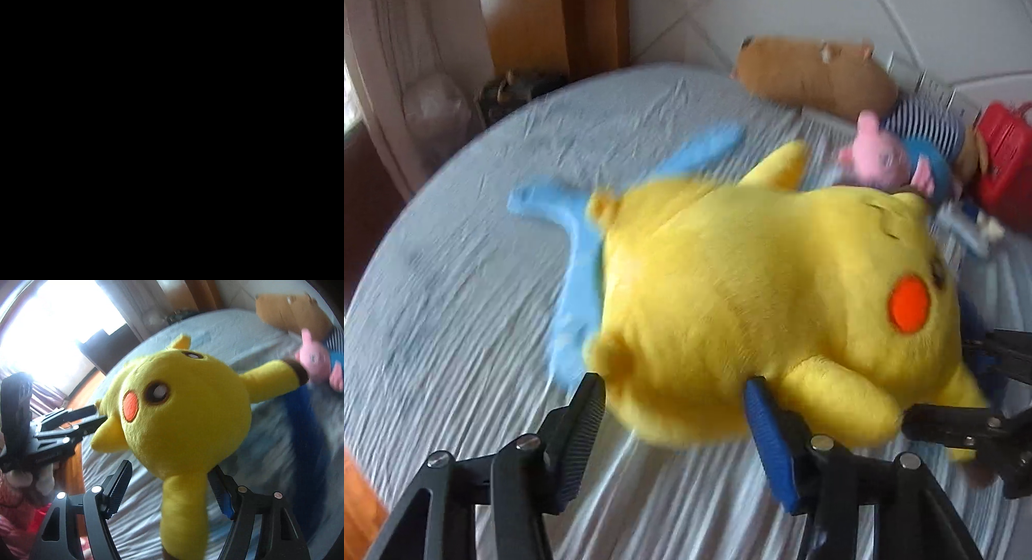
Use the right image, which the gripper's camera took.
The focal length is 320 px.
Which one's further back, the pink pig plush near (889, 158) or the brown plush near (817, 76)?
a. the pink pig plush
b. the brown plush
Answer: b
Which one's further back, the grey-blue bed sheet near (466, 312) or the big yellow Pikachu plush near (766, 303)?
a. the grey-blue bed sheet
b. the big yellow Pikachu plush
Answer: a
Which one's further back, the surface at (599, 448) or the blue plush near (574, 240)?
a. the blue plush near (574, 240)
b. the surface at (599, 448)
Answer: a
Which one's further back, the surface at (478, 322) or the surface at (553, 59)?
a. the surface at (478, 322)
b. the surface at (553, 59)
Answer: b
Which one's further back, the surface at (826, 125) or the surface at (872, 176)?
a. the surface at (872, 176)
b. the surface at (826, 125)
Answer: b
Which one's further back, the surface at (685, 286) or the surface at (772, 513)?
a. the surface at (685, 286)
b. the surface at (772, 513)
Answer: b
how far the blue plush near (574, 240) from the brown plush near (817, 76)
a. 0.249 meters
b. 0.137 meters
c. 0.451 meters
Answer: c
